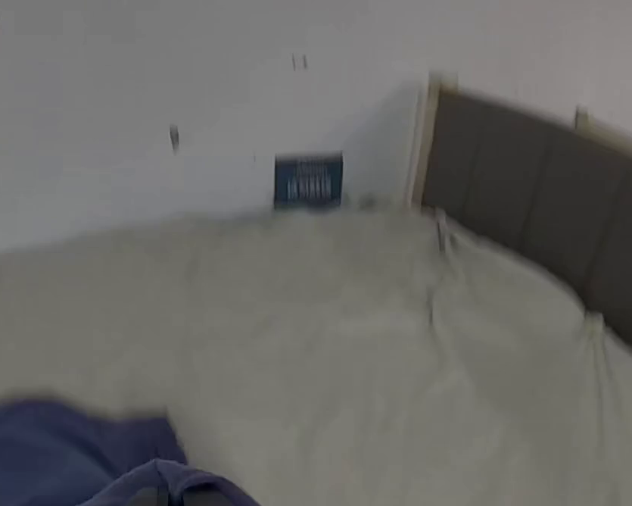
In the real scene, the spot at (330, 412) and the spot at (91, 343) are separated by 0.30 m, point to point.
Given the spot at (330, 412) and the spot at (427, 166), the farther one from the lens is the spot at (427, 166).
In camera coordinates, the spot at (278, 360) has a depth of 0.50 m.
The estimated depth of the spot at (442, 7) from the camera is 0.97 m.
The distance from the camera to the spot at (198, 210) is 0.90 m.
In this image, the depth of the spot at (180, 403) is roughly 0.41 m.
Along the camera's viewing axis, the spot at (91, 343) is 0.47 m out.
